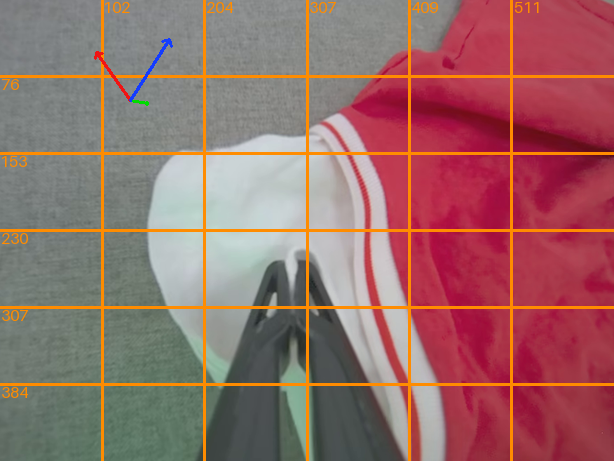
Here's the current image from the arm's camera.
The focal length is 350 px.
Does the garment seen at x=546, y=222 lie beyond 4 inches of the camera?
yep

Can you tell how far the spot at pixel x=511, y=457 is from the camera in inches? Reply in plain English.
4.2 inches from the camera.

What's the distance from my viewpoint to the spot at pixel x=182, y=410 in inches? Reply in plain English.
That's 4.0 inches.

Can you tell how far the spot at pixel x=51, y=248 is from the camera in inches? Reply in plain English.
About 4.1 inches from the camera.

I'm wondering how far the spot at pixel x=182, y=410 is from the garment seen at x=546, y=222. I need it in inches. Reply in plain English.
The distance is about 5.6 inches.

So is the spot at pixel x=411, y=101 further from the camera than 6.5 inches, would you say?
nope

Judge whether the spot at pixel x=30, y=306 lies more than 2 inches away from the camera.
yep

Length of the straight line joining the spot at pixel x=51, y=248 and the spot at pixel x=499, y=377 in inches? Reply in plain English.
Just about 5.9 inches.

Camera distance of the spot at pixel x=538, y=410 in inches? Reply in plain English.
Looks like 4.4 inches.

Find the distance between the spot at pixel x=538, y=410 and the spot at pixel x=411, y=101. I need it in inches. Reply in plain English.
Roughly 4.5 inches.

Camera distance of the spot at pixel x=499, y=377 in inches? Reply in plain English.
Its depth is about 4.5 inches.

